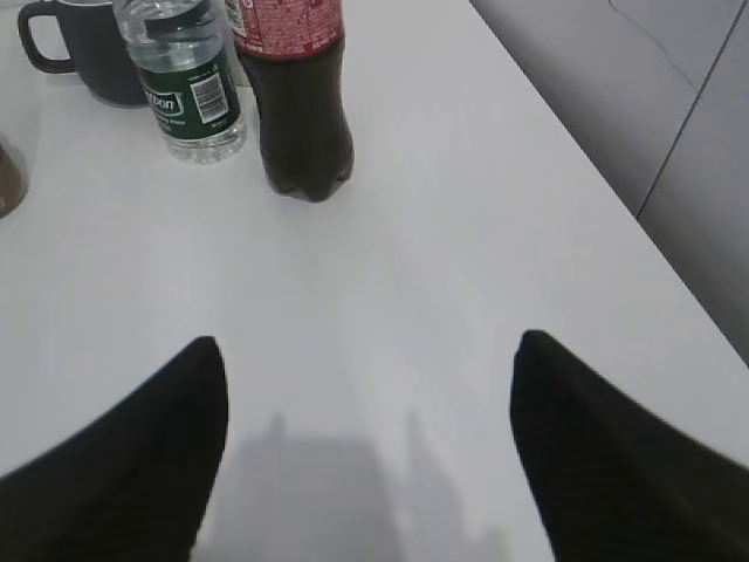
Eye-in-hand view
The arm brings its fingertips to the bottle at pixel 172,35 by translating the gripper 96 millimeters to the left, 55 millimeters up and 215 millimeters forward.
